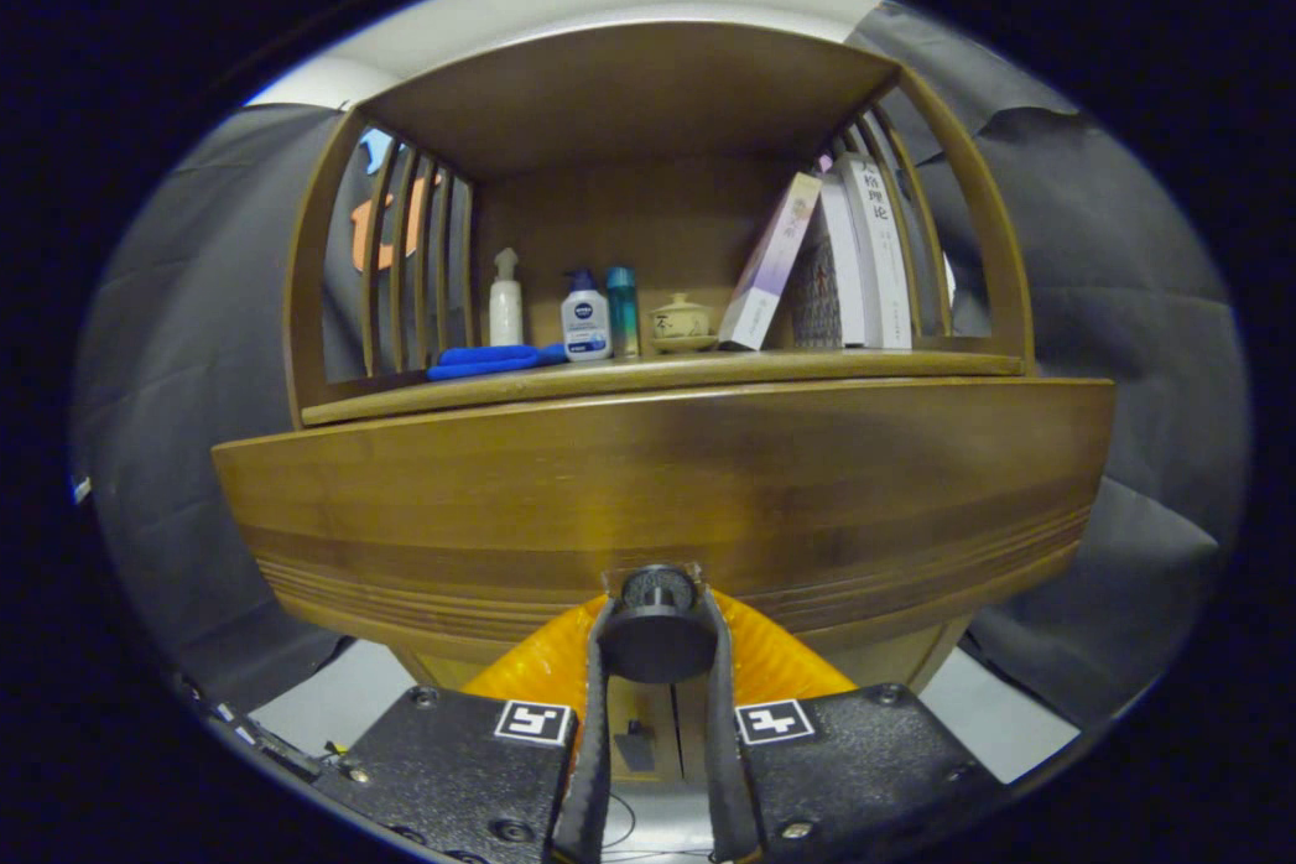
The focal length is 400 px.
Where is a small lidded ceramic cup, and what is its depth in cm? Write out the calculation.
Position in the image: (681, 321)
Opposite edges: (649, 326), (711, 320)
Size in pixels = sqrt((711 - 649)^2 + (326 - 320)^2) = 62 px
True size ≈ 7.1 cm
Distance = focal length * true size / size in pixels = 400 * 7.1 / 62 = 45.8 cm
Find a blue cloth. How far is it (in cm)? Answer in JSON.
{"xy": [487, 359], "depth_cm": 37.2}
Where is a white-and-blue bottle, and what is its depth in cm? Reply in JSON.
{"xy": [584, 318], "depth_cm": 46.0}
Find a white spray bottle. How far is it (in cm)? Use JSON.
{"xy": [504, 301], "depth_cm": 45.0}
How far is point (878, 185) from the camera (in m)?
0.269
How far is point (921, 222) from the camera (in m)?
0.259
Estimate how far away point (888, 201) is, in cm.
27.3
